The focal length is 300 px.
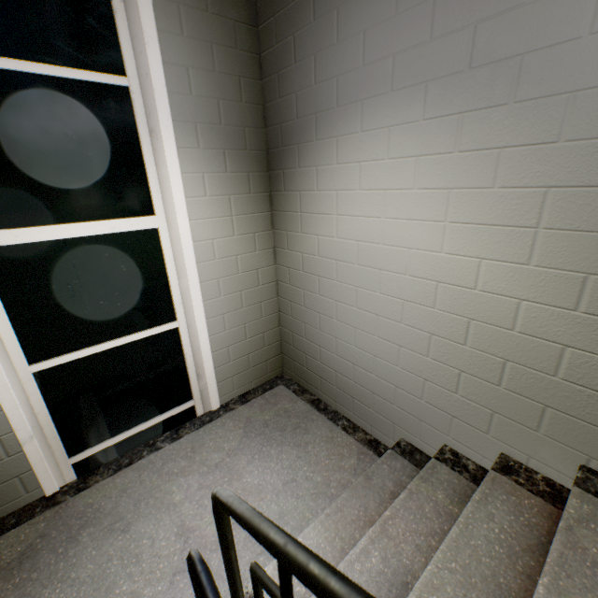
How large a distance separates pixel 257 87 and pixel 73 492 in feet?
10.9

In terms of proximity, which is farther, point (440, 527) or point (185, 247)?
point (185, 247)

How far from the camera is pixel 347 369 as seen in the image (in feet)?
8.25

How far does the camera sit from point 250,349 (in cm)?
299

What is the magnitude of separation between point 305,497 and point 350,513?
39 centimetres

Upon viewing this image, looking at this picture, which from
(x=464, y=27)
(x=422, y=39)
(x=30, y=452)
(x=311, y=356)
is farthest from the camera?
(x=311, y=356)

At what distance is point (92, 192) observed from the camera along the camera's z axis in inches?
79.3

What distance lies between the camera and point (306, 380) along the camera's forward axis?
3037mm

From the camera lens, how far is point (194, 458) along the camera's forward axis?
235 centimetres

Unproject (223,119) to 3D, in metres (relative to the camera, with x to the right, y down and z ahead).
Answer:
(-0.57, -1.36, 2.26)

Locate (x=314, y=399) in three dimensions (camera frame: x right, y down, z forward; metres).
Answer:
(0.15, 0.99, 2.93)

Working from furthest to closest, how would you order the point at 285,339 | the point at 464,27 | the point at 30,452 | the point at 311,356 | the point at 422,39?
1. the point at 285,339
2. the point at 311,356
3. the point at 30,452
4. the point at 422,39
5. the point at 464,27

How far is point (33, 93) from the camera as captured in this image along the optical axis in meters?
1.72

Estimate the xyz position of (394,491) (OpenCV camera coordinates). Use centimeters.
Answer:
(60, 119, 186)

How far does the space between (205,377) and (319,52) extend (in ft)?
8.60

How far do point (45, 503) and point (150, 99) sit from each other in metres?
2.83

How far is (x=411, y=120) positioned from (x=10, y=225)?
2.40 metres

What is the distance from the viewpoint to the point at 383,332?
6.92ft

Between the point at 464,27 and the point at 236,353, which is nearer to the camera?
the point at 464,27

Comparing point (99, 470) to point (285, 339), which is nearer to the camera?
point (99, 470)

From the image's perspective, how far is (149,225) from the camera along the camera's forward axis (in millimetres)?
2264

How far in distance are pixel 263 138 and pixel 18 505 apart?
3224 mm

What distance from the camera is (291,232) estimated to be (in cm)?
261
